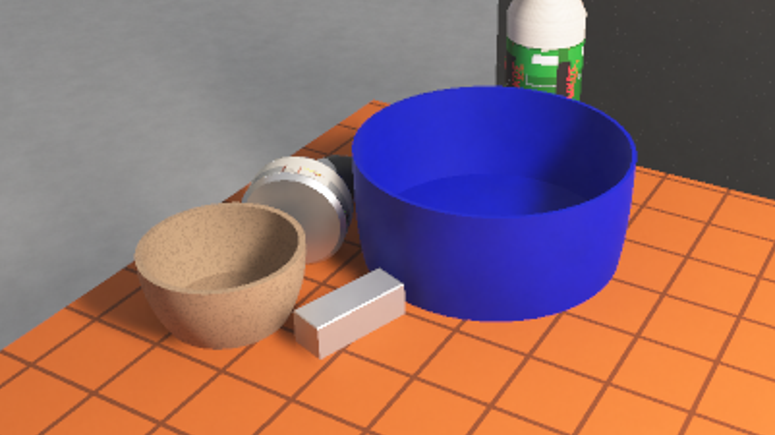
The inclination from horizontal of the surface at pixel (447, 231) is 90 deg.
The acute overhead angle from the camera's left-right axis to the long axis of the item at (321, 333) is 40 deg.
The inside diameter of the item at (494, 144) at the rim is 0.217 m.
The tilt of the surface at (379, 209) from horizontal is 89 deg.
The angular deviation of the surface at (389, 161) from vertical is 3 deg.
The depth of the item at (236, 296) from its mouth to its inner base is 0.053 m.
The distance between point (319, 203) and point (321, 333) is 0.116 m.
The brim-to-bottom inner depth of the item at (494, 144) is 0.085 m.
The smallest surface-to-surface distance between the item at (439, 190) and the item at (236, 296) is 0.049 m.
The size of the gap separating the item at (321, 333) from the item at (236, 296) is 0.009 m.
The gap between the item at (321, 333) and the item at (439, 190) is 0.007 m.
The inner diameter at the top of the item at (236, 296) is 0.111 m.
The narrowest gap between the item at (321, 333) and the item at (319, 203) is 0.048 m.
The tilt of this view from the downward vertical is 58 deg.
